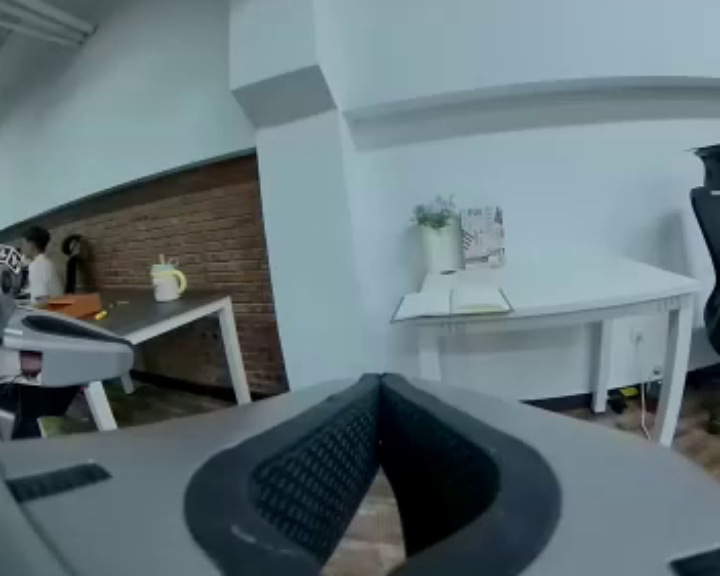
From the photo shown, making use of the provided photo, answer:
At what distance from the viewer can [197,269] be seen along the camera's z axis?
1.740 meters

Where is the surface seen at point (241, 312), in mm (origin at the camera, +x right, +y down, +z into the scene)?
(-667, 151, 1722)

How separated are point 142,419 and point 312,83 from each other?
211.1cm

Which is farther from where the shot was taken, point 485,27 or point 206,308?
point 206,308

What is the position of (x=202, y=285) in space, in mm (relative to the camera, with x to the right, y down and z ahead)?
(-933, 12, 1758)

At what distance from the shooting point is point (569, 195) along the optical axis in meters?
1.105

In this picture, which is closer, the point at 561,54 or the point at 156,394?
the point at 561,54

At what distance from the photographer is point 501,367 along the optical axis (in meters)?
1.363

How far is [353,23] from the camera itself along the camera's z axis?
1011mm

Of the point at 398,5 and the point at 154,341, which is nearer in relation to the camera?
the point at 398,5

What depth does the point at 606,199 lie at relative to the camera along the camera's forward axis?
3.481 ft

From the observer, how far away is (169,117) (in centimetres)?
142.0

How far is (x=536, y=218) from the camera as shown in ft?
3.831

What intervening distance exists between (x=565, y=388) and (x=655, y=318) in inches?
20.83

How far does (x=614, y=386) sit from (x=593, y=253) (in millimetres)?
661

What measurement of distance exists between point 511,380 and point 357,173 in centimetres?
118.8

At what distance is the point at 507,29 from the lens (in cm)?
86.8

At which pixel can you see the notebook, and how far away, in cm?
[454,300], 83.7 cm
